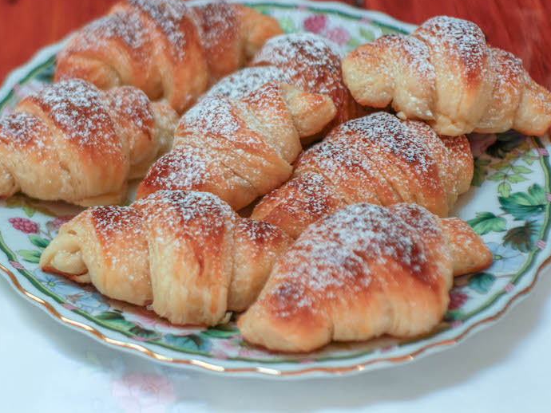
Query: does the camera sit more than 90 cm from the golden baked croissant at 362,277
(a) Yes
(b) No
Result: b
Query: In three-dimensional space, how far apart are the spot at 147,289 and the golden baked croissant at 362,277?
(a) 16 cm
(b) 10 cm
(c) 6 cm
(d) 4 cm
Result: b
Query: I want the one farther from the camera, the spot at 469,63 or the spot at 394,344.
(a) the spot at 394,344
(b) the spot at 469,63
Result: b
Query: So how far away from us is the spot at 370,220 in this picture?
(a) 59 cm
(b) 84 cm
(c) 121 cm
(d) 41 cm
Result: d
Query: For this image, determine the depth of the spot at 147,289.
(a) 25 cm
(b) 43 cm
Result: b
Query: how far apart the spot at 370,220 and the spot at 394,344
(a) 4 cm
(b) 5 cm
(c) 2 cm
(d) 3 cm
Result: b
